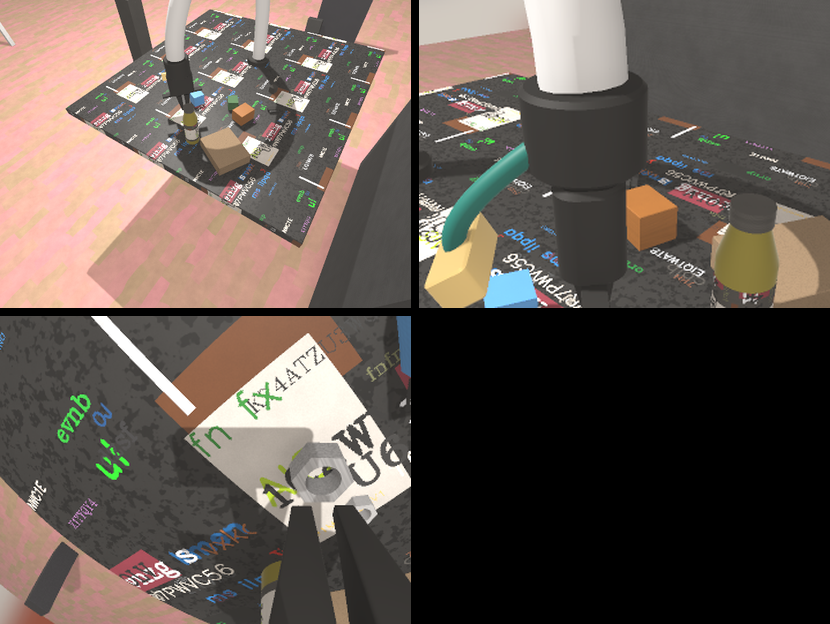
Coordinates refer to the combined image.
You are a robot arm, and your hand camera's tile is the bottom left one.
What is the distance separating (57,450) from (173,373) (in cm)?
9.4

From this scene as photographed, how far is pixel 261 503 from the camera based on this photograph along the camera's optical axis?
0.145m

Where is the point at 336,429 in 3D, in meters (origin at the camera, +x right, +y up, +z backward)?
(0.059, 0.017, -0.112)

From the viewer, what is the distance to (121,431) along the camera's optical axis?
13.5 cm

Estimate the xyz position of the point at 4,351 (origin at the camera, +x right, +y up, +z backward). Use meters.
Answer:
(-0.125, 0.061, -0.123)

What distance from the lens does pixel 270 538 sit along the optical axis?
16.1 cm

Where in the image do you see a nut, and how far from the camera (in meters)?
(325, 483), 0.124 meters

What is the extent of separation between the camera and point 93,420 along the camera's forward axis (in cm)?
13.5

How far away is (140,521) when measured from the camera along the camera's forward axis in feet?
0.567

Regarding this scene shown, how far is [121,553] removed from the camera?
0.662 ft

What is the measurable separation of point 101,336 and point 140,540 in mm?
132

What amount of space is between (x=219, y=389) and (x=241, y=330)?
0.027 metres

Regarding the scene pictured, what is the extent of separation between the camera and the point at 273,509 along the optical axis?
146mm

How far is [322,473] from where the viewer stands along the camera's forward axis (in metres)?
0.127
